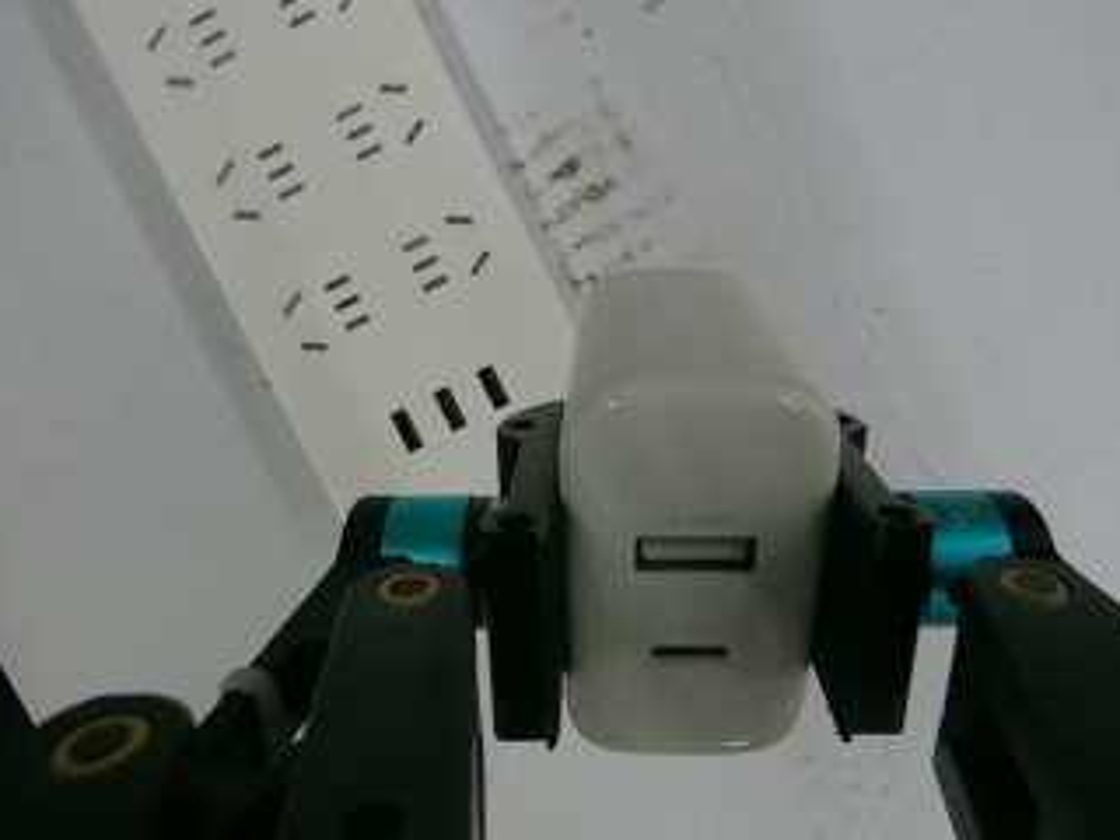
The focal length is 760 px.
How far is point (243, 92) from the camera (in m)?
0.215
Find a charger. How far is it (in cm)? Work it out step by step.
Pixel: (701, 439)
Endpoints: (565, 511), (824, 511)
Size in the image = 824 − 565 = 259 px
Real size ≈ 2.9 cm
Distance = focal length × real size / size in the image = 760 × 2.9 / 259 = 8.5 cm
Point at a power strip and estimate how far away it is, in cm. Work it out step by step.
Pixel: (299, 113)
Endpoints: (217, 279), (480, 142)
Size in the image = √((480 − 217)² + (279 − 142)²) = 297 px
Real size ≈ 8.5 cm
Distance = focal length × real size / size in the image = 760 × 8.5 / 297 = 21.8 cm
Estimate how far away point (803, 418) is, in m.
0.082
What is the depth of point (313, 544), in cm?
24.9
